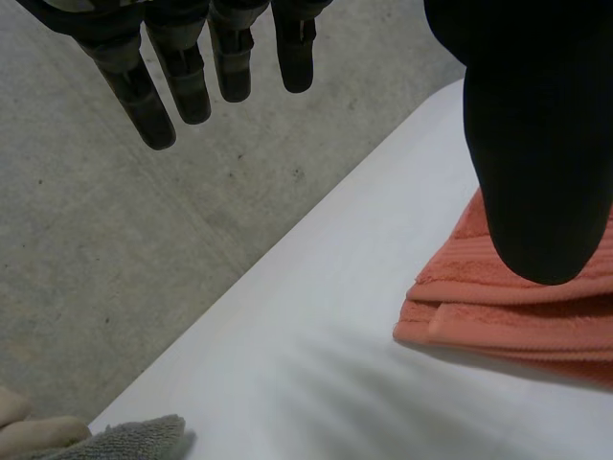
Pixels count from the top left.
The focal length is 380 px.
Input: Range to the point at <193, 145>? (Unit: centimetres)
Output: It's about 65 cm away.
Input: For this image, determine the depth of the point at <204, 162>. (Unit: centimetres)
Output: It's about 66 cm away.
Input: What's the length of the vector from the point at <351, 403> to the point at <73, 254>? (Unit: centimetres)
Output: The distance is about 49 cm.
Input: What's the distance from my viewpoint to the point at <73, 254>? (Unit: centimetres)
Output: It's 56 cm away.
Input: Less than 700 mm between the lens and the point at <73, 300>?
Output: yep
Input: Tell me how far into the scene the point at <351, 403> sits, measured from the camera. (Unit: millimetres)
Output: I'd say 267 mm.
